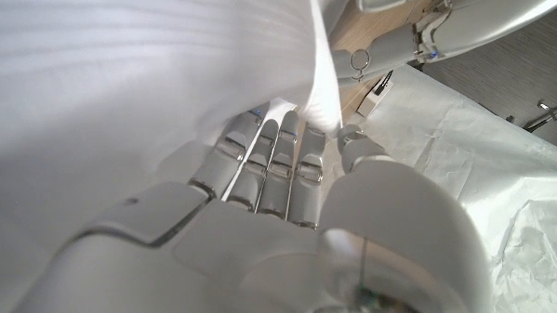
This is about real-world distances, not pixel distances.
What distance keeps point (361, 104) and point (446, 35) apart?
2.024 ft

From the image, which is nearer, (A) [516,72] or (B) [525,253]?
(B) [525,253]

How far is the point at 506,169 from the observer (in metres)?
0.589

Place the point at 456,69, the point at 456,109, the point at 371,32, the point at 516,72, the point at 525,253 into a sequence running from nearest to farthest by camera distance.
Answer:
the point at 371,32 < the point at 525,253 < the point at 456,109 < the point at 516,72 < the point at 456,69

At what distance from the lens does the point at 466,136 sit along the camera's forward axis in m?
0.682

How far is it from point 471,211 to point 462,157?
0.572 ft

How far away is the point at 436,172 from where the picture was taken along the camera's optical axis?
1.899ft

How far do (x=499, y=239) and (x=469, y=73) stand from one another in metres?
1.467

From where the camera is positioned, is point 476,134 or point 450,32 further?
point 476,134

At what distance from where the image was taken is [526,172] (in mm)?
589

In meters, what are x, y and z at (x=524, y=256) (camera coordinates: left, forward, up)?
(-0.646, 0.508, -0.243)

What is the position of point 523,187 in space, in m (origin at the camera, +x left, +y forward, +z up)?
(-0.716, 0.574, -0.083)

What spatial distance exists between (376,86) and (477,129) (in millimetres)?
383

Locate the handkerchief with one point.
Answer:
(152, 75)

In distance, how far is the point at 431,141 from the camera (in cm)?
66.0

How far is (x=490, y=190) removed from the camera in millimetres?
549

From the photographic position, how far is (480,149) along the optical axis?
2.110 ft

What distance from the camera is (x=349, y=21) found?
21.8 centimetres
